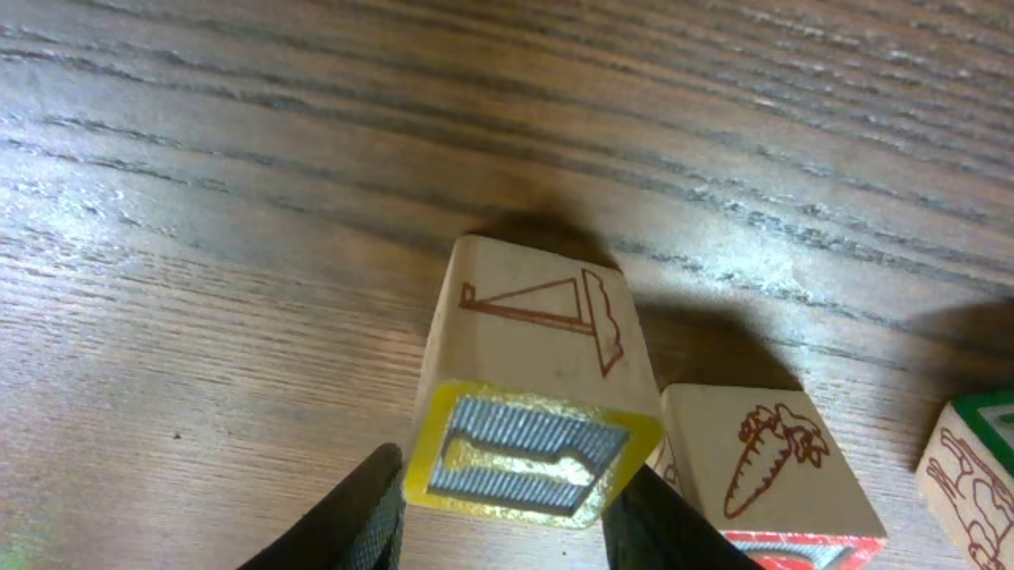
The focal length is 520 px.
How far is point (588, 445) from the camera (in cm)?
6.9
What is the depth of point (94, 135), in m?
0.074
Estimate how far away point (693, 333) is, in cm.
9.5
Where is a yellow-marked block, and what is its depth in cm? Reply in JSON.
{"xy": [541, 426], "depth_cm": 6.7}
